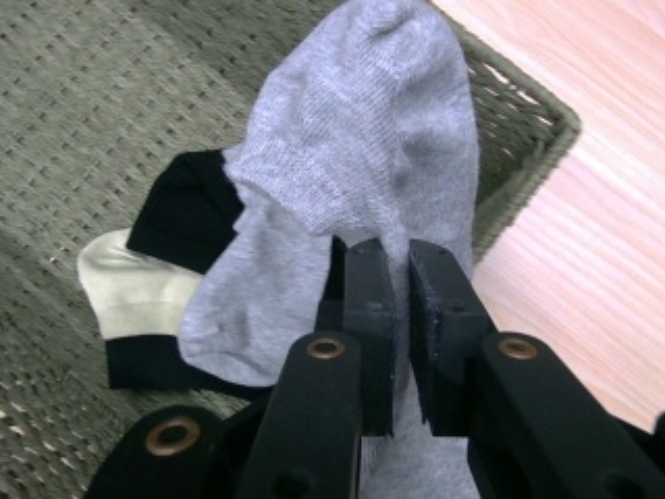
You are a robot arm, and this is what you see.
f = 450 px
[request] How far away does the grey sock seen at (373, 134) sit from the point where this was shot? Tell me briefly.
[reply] Looks like 9.5 cm.
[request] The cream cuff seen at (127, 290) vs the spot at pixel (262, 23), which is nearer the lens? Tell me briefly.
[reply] The cream cuff seen at (127, 290), I think.
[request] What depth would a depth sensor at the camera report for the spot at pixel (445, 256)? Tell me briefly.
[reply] About 10.1 cm.
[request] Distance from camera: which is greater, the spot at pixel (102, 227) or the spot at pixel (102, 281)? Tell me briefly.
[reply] My answer is the spot at pixel (102, 227).
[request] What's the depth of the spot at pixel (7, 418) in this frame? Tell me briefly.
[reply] I'd say 21.7 cm.
